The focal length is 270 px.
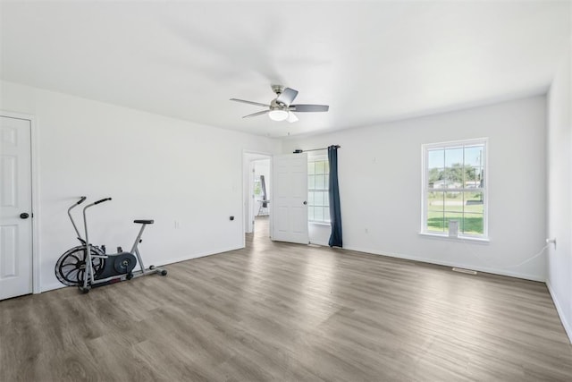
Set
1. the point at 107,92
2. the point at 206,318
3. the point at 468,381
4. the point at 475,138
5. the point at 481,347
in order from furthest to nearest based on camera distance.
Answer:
the point at 475,138 → the point at 107,92 → the point at 206,318 → the point at 481,347 → the point at 468,381

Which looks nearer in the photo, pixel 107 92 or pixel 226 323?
pixel 226 323

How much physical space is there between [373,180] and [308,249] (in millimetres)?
1993

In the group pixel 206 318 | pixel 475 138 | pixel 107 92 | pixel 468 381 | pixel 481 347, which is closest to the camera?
pixel 468 381

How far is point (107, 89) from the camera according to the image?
11.1ft

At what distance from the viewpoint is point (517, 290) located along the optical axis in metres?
3.38

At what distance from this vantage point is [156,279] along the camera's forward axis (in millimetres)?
3828

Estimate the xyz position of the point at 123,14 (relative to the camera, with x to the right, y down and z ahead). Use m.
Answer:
(-1.20, -1.31, 1.97)

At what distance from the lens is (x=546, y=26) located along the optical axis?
210 cm

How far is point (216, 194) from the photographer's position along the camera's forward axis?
17.8 feet

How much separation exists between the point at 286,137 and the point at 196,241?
3269 millimetres

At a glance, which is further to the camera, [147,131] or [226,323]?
[147,131]

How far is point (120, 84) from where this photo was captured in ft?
10.6

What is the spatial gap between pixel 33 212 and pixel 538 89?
6.58 metres

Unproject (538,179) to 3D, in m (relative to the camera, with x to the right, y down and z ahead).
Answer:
(3.53, -0.16, 3.71)

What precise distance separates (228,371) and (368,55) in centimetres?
290

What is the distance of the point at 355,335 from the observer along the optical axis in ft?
7.72

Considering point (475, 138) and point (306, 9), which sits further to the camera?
point (475, 138)

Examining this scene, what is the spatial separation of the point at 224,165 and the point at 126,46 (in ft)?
10.7

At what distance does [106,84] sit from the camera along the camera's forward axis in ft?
10.6

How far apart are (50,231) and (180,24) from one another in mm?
3175

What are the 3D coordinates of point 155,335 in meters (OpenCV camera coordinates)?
(-1.16, 1.28, 2.35)

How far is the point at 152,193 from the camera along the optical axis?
14.6 feet
